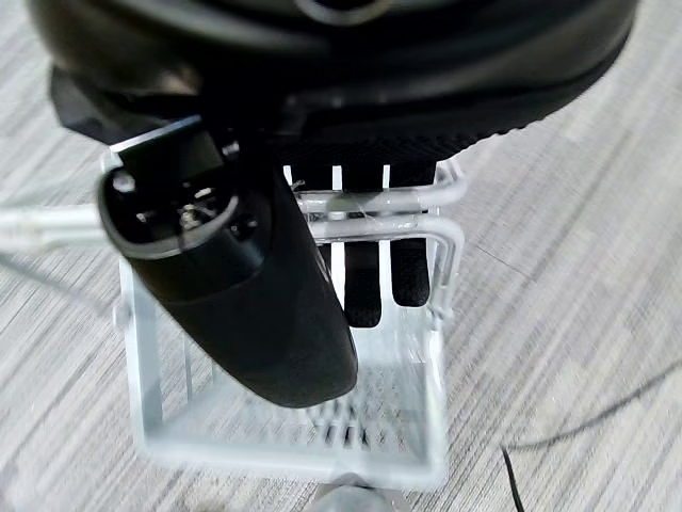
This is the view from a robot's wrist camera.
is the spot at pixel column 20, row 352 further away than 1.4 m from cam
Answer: No
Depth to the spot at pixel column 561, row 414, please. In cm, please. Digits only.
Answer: 55.0
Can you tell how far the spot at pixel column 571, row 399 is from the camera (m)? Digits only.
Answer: 0.554
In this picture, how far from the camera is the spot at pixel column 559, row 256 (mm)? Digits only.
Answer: 610
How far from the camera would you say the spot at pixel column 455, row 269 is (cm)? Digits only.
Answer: 19.9
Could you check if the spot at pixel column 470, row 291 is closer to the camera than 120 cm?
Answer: Yes
